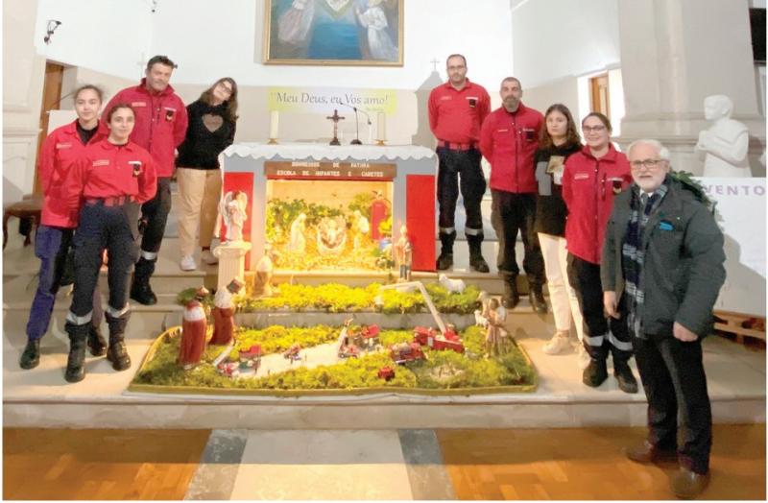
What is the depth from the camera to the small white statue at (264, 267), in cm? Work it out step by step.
Edges: (266, 244), (261, 297)
Actual size across the line of sight ≈ 37.4 cm
Apparent size = sqrt((266 - 261)^2 + (297 - 244)^2) = 53 px
Focal length ≈ 510 px
Distance from the camera = focal length * actual size / apparent size = 510 * 37.4 / 53 = 359.9 cm
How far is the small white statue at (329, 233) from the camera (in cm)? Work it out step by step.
Edges: (333, 216), (333, 255)
Actual size across the line of sight ≈ 30.8 cm
Apparent size = 255 - 216 = 39 px
Distance from the camera = focal length * actual size / apparent size = 510 * 30.8 / 39 = 402.8 cm
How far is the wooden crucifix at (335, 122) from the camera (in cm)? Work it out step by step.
Edges: (335, 109), (335, 145)
Actual size across the line of sight ≈ 33.9 cm
Apparent size = 145 - 109 = 36 px
Distance from the camera = focal length * actual size / apparent size = 510 * 33.9 / 36 = 480.2 cm
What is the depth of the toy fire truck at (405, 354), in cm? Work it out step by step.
Edges: (390, 356), (422, 349)
Actual size across the line of sight ≈ 19.0 cm
Apparent size = sqrt((422 - 390)^2 + (356 - 349)^2) = 33 px
Distance from the camera = focal length * actual size / apparent size = 510 * 19.0 / 33 = 293.6 cm
